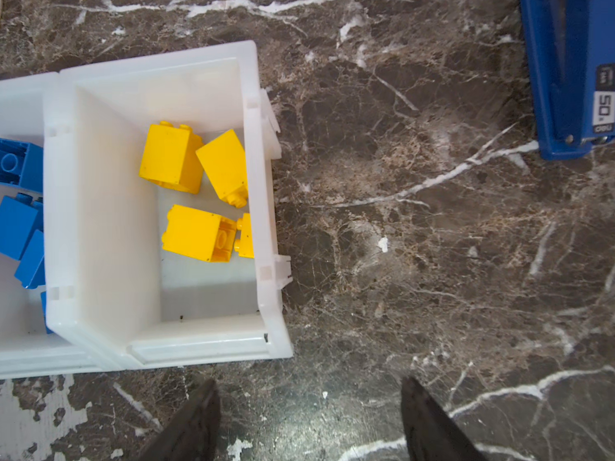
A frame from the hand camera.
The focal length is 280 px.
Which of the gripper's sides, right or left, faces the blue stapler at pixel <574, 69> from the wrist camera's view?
right
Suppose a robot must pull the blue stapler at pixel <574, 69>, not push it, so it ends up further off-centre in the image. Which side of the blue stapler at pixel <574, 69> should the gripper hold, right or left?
right
